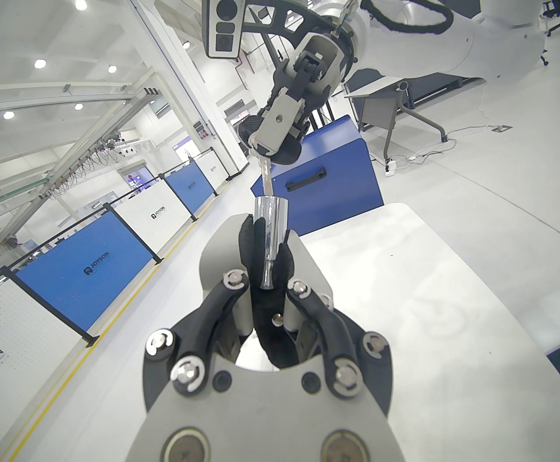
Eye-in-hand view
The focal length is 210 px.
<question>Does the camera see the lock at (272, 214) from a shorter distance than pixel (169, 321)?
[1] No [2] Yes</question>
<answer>2</answer>
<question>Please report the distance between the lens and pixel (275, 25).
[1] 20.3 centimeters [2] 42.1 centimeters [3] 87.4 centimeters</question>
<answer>1</answer>
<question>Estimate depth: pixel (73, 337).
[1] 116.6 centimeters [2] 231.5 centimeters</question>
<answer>2</answer>
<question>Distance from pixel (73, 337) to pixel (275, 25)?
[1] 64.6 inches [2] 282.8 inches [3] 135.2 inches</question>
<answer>3</answer>
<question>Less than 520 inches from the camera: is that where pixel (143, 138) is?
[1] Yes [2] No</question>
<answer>1</answer>
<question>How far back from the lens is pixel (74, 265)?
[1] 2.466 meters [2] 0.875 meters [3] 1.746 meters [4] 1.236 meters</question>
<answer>1</answer>
